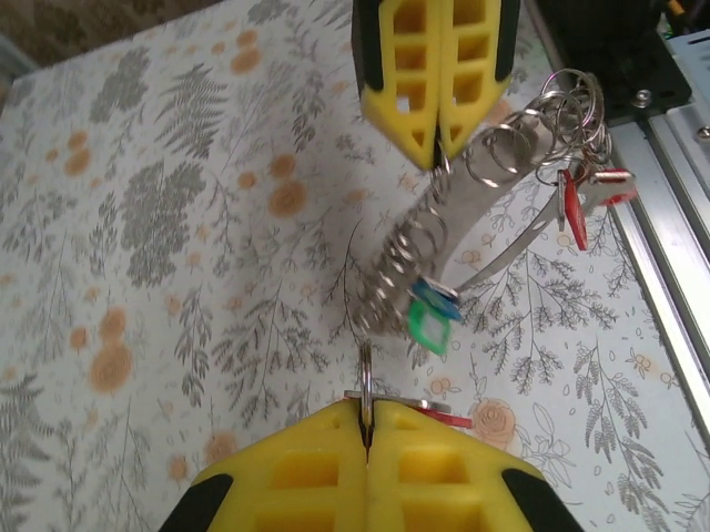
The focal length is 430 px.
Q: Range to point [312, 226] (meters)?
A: 0.383 m
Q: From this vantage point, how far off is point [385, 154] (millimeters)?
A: 392 mm
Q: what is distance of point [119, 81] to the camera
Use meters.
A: 0.567 m
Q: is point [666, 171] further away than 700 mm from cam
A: no
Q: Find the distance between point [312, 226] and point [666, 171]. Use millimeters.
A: 278 mm
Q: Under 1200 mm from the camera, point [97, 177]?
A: yes
